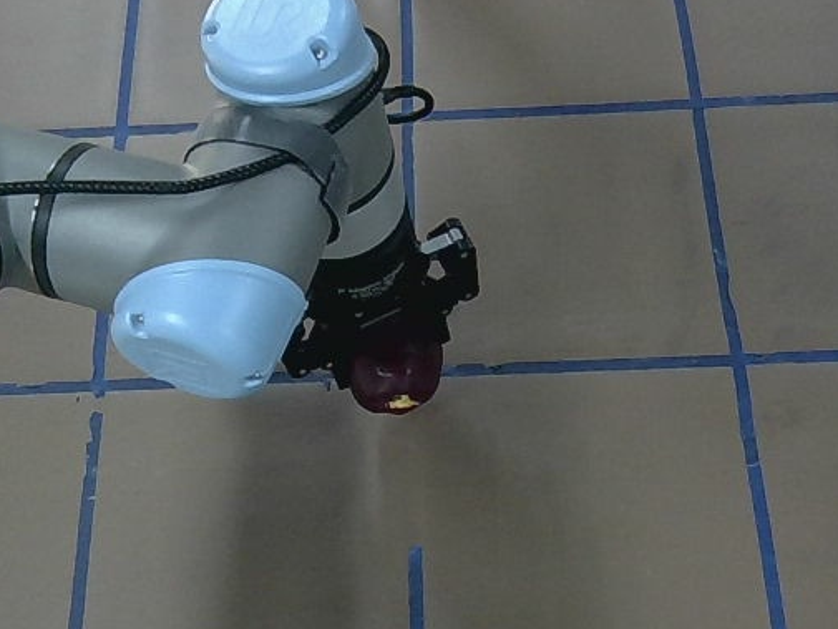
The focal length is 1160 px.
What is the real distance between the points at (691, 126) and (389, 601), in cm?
46.8
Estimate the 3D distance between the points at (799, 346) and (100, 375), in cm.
53.4
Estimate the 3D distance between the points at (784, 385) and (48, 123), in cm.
64.3
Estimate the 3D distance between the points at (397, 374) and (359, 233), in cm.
16.4
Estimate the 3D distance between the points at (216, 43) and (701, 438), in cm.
48.7
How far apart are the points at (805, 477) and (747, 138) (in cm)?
29.4
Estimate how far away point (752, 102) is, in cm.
97.0
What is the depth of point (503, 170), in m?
0.952
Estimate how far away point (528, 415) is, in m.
0.863
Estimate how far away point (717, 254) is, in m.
0.910
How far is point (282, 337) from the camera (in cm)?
52.1
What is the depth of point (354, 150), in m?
0.550
